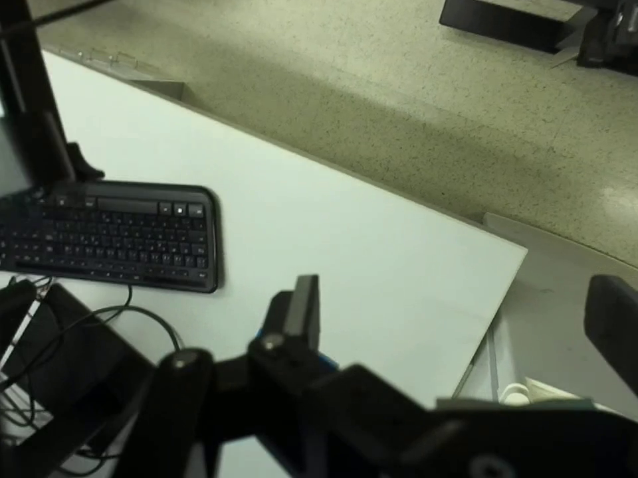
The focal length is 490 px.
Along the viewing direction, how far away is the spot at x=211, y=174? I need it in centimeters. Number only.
74.1

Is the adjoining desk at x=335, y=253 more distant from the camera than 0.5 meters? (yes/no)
yes

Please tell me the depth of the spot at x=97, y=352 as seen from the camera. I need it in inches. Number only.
35.3

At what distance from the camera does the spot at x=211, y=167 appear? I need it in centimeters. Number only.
73.7

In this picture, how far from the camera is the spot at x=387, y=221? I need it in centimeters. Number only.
67.5

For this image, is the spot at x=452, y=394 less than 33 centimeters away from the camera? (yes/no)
no

